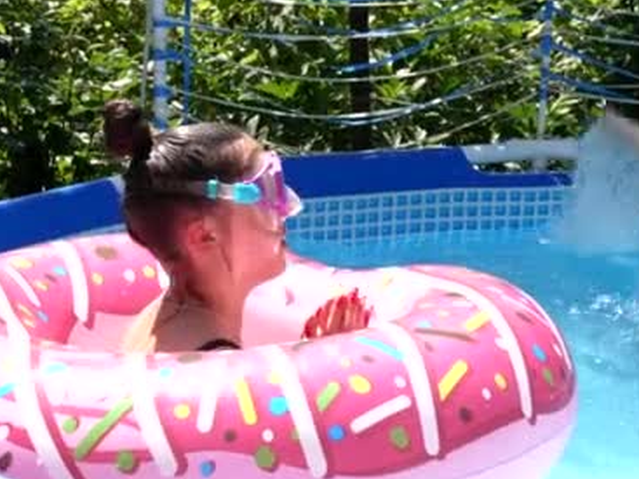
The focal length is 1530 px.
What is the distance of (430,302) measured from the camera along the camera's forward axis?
10.0ft

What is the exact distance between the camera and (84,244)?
11.6ft

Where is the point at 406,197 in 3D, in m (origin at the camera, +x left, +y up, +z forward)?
(-0.34, 0.16, 5.97)

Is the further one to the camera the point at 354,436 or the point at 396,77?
the point at 396,77

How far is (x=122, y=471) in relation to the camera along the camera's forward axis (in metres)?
2.54

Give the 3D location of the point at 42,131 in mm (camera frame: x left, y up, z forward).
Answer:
(1142, 445, 6324)

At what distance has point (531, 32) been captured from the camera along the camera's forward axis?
7.30m

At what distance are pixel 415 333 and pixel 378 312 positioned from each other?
0.37 metres

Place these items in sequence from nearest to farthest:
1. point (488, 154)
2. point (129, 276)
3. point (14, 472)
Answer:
1. point (14, 472)
2. point (129, 276)
3. point (488, 154)

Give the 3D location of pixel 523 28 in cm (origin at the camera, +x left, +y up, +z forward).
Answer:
(-98, 101, 728)

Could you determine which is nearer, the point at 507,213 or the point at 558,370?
the point at 558,370

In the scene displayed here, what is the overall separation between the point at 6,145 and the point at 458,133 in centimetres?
203

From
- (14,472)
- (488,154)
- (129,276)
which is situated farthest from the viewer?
(488,154)

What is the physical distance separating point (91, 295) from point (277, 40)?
347 centimetres

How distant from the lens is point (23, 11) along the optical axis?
6.49 metres

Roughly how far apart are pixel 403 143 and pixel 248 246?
3939 millimetres

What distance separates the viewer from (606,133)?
17.3ft

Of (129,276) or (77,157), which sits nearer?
(129,276)

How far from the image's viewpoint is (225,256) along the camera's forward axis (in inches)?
115

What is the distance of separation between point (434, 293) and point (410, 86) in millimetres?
3939

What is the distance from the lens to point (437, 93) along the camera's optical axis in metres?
7.06

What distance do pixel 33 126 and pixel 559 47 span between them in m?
2.29

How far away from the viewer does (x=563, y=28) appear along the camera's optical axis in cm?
717
